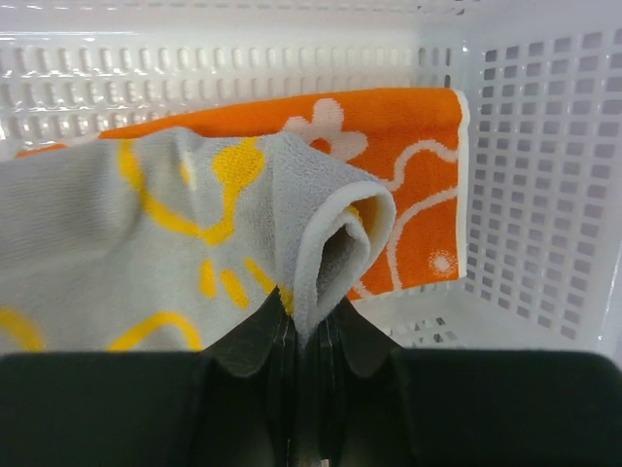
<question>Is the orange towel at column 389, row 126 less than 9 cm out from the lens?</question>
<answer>no</answer>
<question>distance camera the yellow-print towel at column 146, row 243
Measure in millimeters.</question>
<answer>195 mm</answer>
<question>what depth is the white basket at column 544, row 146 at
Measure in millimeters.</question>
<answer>211 mm</answer>
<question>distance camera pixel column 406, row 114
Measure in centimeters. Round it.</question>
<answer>22 cm</answer>
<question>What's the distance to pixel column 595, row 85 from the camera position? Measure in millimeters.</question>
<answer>185 mm</answer>
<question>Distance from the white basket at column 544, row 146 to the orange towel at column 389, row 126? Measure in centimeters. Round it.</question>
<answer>9 cm</answer>
